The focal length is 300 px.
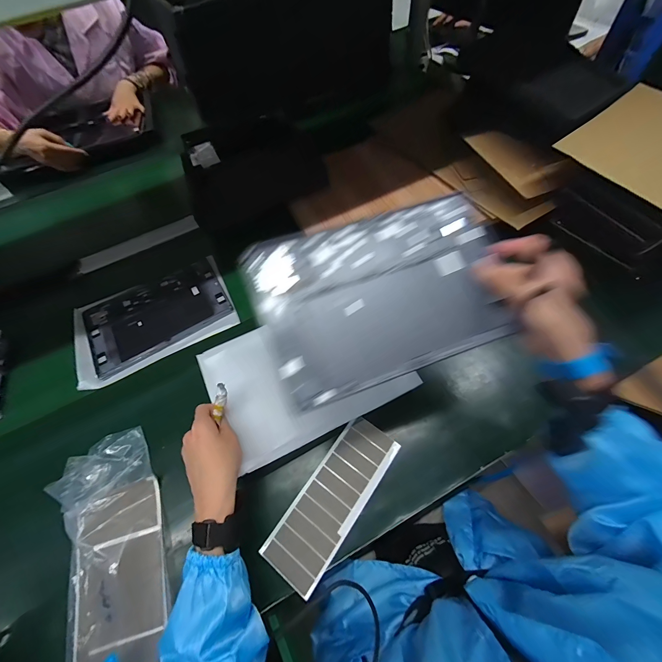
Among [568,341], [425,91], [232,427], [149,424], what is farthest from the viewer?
[425,91]

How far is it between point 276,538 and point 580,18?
188.8 centimetres

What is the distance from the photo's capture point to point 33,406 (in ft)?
1.655

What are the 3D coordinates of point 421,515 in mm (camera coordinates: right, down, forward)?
(162, 333, 548)

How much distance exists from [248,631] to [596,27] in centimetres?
181.2

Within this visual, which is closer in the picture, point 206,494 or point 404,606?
point 206,494

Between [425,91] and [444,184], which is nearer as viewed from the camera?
[444,184]

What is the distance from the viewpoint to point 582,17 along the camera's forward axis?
1120 millimetres

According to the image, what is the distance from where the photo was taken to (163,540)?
40.5cm

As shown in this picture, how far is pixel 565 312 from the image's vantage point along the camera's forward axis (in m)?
0.297

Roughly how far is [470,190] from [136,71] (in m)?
1.158

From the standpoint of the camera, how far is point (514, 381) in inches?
17.96

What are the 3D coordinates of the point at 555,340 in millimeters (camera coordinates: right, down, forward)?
(225, 10, 304)

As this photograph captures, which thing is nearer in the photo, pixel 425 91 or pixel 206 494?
pixel 206 494

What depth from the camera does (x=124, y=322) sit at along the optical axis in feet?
1.910

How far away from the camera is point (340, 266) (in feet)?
1.026

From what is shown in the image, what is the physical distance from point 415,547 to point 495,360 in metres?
0.335

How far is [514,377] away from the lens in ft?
1.500

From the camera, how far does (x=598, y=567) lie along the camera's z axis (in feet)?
0.901

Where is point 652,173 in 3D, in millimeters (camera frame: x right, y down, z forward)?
(616, -302, 584)

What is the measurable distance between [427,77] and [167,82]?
906 mm

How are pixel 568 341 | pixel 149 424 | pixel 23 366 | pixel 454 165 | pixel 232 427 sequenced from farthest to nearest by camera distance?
pixel 454 165 → pixel 23 366 → pixel 149 424 → pixel 232 427 → pixel 568 341

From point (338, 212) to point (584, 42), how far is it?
44.51 inches
